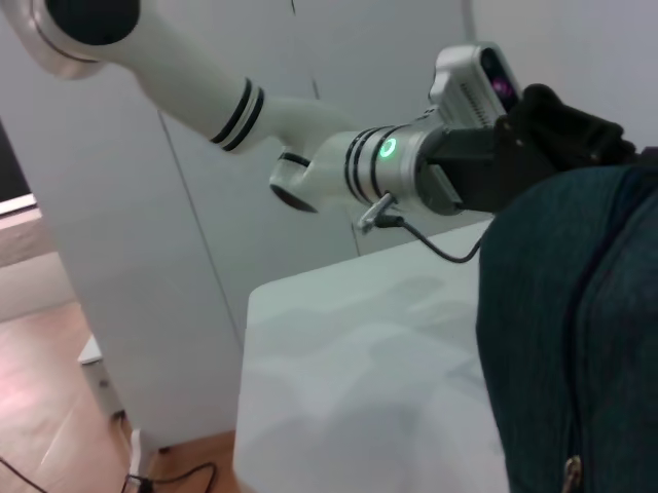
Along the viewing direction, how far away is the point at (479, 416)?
429 mm.
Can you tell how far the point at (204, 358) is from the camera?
1677 mm.
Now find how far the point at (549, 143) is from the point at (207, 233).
1304 mm.
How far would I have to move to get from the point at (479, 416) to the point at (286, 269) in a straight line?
1174 mm.
